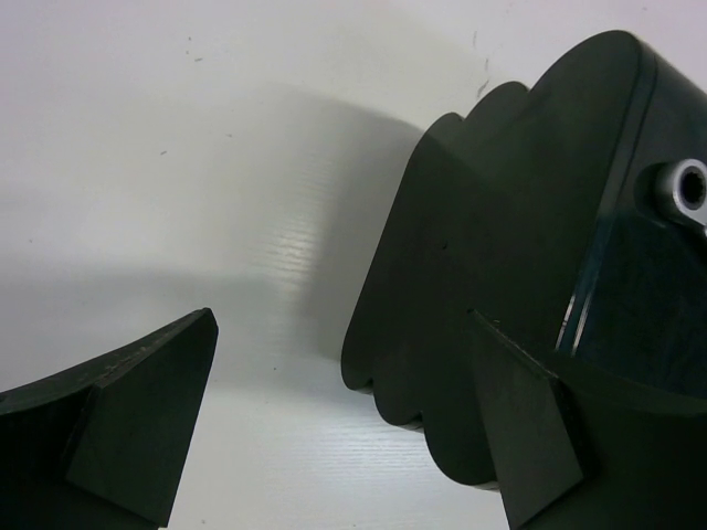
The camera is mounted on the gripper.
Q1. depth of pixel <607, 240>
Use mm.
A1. 153mm.

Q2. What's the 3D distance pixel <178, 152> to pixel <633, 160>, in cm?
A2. 23.9cm.

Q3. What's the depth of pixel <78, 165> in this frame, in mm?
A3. 246mm.

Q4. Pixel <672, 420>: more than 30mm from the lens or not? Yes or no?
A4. Yes.

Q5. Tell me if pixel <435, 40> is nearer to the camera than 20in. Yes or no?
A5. Yes.

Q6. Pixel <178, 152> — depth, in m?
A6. 0.265m.

